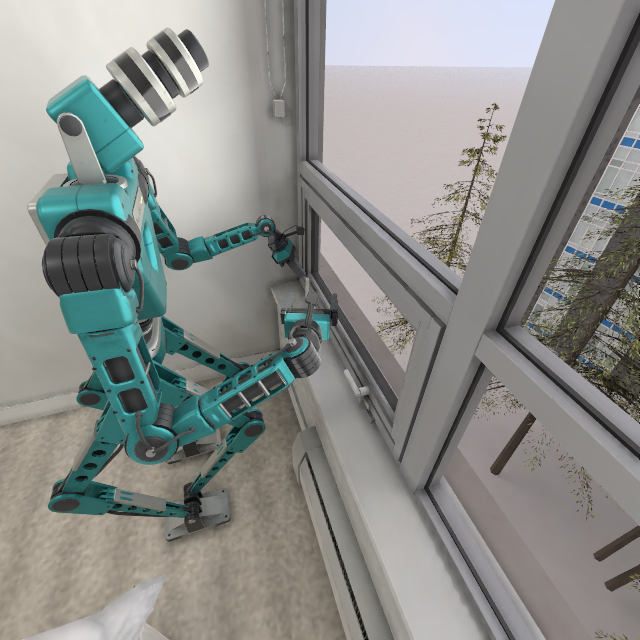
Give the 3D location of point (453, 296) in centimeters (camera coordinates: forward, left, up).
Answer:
(54.5, -21.3, 3.8)

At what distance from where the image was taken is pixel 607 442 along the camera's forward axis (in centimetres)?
34.7

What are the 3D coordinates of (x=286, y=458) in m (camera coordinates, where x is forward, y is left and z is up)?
(1.354, 0.133, -0.549)

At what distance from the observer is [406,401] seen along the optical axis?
2.394 feet

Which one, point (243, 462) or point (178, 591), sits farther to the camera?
point (243, 462)

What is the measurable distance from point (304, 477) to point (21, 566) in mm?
910

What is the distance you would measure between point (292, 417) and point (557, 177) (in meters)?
1.340

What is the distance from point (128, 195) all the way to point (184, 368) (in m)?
1.107

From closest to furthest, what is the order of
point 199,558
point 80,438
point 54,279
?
point 54,279 → point 199,558 → point 80,438

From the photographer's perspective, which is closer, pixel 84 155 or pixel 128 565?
pixel 84 155

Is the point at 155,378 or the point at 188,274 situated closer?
the point at 155,378

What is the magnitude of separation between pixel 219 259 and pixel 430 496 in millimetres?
1049

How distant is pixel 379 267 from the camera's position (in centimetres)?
72.5

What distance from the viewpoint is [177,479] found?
1280 millimetres

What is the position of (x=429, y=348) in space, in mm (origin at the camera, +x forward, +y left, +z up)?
(600, -192, -50)

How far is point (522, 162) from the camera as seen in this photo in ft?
1.211

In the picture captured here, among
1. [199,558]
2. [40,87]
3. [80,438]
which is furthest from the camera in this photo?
[80,438]

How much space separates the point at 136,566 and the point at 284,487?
1.663ft

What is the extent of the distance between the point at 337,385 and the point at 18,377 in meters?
1.278

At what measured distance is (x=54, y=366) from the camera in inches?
53.75

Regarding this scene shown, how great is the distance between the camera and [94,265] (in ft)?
1.482

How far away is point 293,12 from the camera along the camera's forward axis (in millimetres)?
945

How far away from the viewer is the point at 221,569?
3.493 feet
